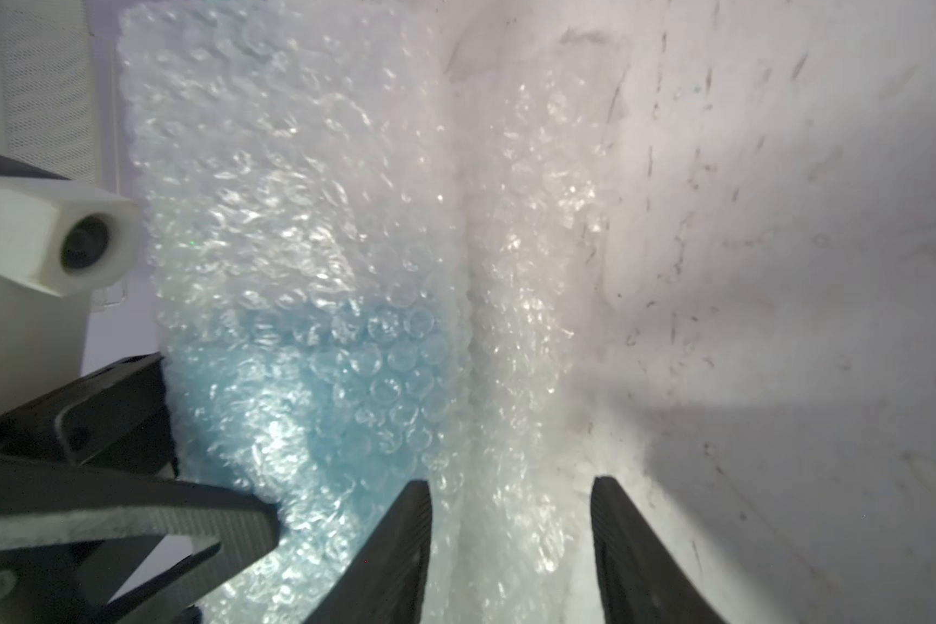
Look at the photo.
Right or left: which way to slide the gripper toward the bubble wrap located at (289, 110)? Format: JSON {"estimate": "left"}
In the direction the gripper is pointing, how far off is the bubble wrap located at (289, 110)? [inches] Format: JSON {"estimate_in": 1.8}
